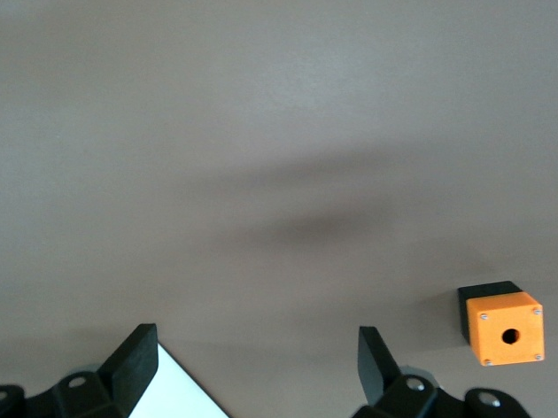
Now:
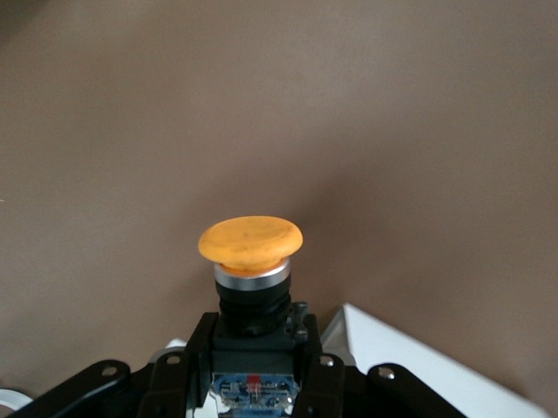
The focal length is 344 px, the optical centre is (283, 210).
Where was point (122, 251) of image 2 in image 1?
out of view
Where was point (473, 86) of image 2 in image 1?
[317, 201]
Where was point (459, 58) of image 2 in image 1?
[312, 173]
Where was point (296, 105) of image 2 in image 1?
[160, 154]
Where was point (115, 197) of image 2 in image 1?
out of view
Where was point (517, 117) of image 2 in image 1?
[346, 241]
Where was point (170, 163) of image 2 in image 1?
[30, 157]
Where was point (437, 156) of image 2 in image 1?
[271, 247]
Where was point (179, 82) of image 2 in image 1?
[59, 88]
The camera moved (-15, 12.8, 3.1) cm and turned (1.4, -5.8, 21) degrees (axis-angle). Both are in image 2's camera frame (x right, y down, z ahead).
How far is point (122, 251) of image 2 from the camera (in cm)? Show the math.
Match in image 1: out of view, so can't triangulate
Estimated depth ~ 53.0 cm
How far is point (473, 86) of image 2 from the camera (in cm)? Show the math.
Match in image 1: (317, 201)
Lens distortion: small
Without the rotation = (317, 201) rotated by (-1.4, 5.8, -21) degrees = (348, 191)
Disparity in x = 348 - 473 = -125 px
Pixels from centre = 348 - 283 = 65 px
Depth = (focal length * move right - pixels from centre * move ahead) / disparity = (344 * (-15) - 65 * 3.1) / (-125) = (-5160 - 201.5) / (-125) = -5361.5 / (-125) = 42.9 cm
